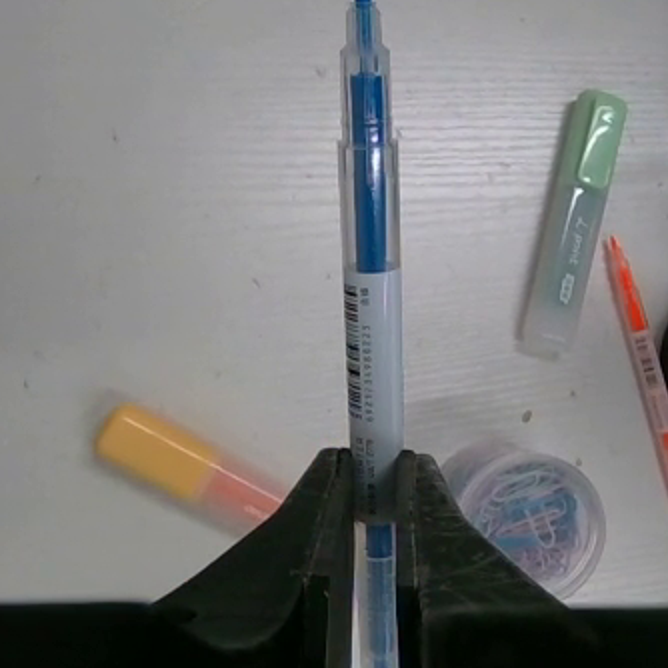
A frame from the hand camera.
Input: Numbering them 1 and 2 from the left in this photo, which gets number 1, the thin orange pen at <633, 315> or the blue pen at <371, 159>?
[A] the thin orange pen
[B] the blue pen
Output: [B] the blue pen
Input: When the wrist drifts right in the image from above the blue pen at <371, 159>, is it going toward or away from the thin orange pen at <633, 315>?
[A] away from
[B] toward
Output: [B] toward
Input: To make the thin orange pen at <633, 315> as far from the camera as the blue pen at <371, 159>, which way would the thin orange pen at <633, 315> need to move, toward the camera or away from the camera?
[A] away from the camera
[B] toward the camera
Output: [B] toward the camera
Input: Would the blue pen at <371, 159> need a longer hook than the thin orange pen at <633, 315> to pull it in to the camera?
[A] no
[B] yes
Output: [A] no
